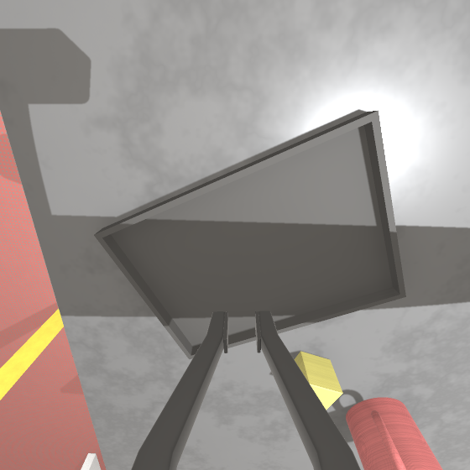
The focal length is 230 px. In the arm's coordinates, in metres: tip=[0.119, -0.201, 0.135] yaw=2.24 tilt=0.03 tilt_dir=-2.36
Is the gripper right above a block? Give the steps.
Block: at (320, 377)
Spot straight below the gripper: (240, 251)
Error right in the picture ≈ 0.087 m
Error up in the picture ≈ -0.146 m
Picture right, in the arm's axes = (cos(yaw), sin(yaw)) = (cos(2.24), sin(2.24)) = (-0.620, 0.784)
Picture up, in the arm's axes = (-sin(yaw), cos(yaw)) = (-0.784, -0.620)
Move = error right * picture right + error up * picture up = 0.087 * (-0.620, 0.784) + (-0.146) * (-0.784, -0.620) = (0.061, 0.159) m
Goal = tip + move = (0.119, -0.201) + (0.061, 0.159) = (0.180, -0.042) m
Length of the move = sqrt(0.061^2 + 0.159^2) = 0.170 m
Lined up (within 0.02 m)? 0.170 >= 0.02, so no
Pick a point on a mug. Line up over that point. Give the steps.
Mug: at (399, 432)
Spot straight below the gripper: (240, 251)
Error right in the picture ≈ 0.190 m
Error up in the picture ≈ -0.235 m
Picture right, in the arm's axes = (cos(yaw), sin(yaw)) = (cos(2.24), sin(2.24)) = (-0.620, 0.784)
Picture up, in the arm's axes = (-sin(yaw), cos(yaw)) = (-0.784, -0.620)
Move = error right * picture right + error up * picture up = 0.190 * (-0.620, 0.784) + (-0.235) * (-0.784, -0.620) = (0.066, 0.295) m
Goal = tip + move = (0.119, -0.201) + (0.066, 0.295) = (0.185, 0.094) m
Length of the move = sqrt(0.066^2 + 0.295^2) = 0.302 m
Lined up before the move (within 0.02 m)? 0.302 >= 0.02, so no
